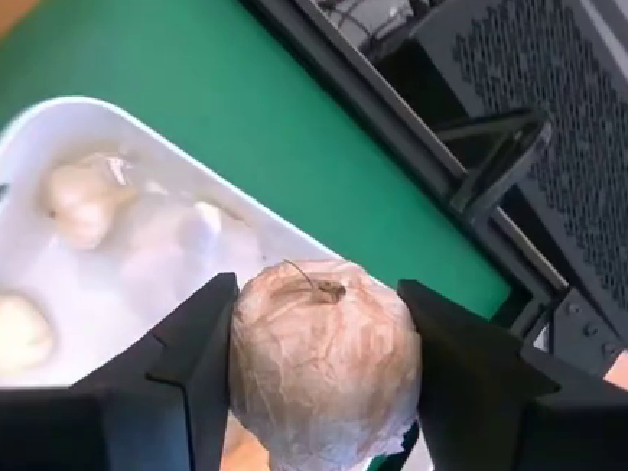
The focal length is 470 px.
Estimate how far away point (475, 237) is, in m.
0.264
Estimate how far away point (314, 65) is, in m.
0.234
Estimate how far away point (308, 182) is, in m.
0.247
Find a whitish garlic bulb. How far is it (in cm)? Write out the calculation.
Position in the image: (6, 331)
Opposite edges: (3, 378), (6, 295)
Span in pixels = √((6 − 3)² + (378 − 295)²) = 83 px
True span ≈ 3.3 cm
Depth = focal length × true span / span in pixels = 470 × 3.3 / 83 = 18.7 cm
